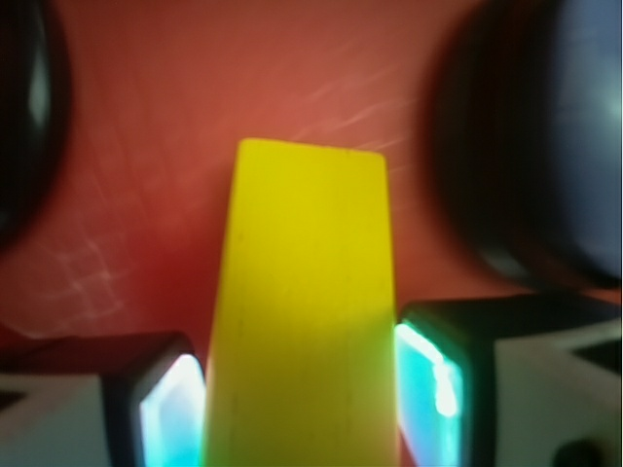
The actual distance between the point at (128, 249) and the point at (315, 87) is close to 6.2 centimetres.
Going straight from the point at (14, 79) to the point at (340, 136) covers 7.3 centimetres.
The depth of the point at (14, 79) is 5.9 centimetres.
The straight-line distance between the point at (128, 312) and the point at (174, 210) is 2.9 centimetres.
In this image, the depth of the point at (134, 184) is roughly 7.7 centimetres.
